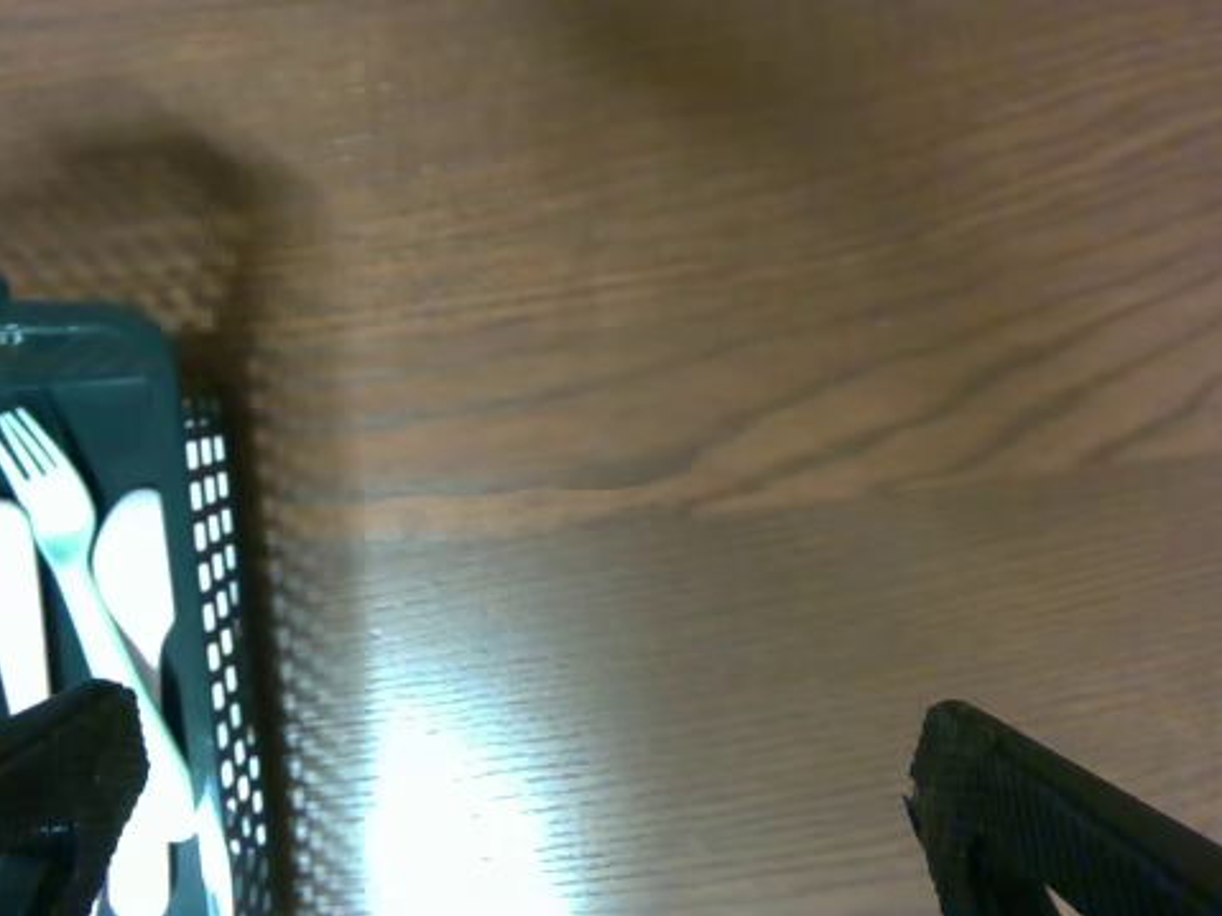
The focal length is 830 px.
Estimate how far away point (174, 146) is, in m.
0.29
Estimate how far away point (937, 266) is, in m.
0.30
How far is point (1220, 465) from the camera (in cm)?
30.2
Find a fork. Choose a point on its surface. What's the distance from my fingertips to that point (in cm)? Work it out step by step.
Where the fingertips would meet: at (518, 759), depth: about 9.5 cm
Fork: at (49, 486), depth: about 28.9 cm
Ahead = object depth - fingertip depth = 28.9 - 9.5 = 19.4 cm
Right of the fingertips: about -16.5 cm
Down from the fingertips: about -2.4 cm
Straight-line distance = sqrt(ahead^2 + right^2 + down^2) = sqrt(19.4^2 + (-16.5)^2 + (-2.4)^2) = 25.6 cm
